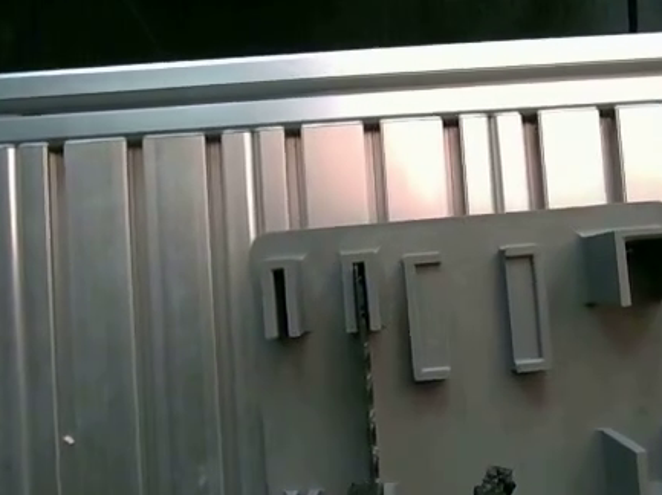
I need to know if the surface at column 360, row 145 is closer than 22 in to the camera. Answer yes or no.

yes

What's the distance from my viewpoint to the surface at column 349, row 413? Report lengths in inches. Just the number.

11.4

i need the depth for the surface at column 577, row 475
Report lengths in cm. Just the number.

28.1

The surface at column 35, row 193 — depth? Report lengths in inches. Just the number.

12.3

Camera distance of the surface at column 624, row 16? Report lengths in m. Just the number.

1.100

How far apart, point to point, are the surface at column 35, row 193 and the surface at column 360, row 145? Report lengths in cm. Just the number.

16.3

